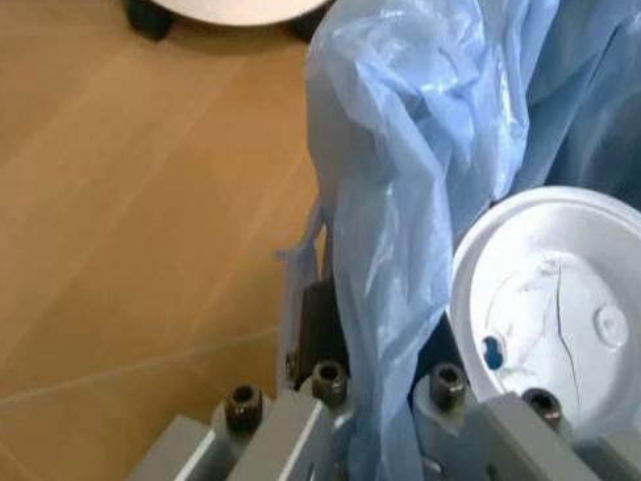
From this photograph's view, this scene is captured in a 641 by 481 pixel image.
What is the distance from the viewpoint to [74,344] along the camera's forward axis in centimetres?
44.4

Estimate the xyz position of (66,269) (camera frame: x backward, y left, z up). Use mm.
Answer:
(-476, 283, -24)

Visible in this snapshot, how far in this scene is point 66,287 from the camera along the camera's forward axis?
467 mm

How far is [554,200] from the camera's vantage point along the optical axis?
0.156 m

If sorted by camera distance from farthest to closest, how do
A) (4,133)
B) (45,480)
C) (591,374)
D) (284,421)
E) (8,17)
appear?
(8,17), (4,133), (45,480), (591,374), (284,421)

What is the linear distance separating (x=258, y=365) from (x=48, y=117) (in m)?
0.373

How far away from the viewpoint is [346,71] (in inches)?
3.33

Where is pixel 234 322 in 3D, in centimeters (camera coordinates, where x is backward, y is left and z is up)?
(-47.7, 9.6, -6.9)

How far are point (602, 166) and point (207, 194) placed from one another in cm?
44.2

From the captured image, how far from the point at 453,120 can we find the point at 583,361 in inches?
3.67

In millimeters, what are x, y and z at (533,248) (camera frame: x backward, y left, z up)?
(-158, -80, -2)

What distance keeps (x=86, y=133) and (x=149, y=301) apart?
20.6cm

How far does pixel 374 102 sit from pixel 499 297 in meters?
0.097

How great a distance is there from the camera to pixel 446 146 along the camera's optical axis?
101mm

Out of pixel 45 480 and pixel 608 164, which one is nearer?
pixel 608 164

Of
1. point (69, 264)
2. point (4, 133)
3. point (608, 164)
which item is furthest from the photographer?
point (4, 133)

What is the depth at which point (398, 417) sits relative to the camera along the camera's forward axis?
9.2cm

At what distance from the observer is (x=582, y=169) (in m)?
0.193

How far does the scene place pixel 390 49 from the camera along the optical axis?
89 millimetres

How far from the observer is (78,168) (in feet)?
1.747

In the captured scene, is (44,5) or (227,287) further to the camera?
(44,5)

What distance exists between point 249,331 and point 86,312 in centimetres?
17.5

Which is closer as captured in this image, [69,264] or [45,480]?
[45,480]
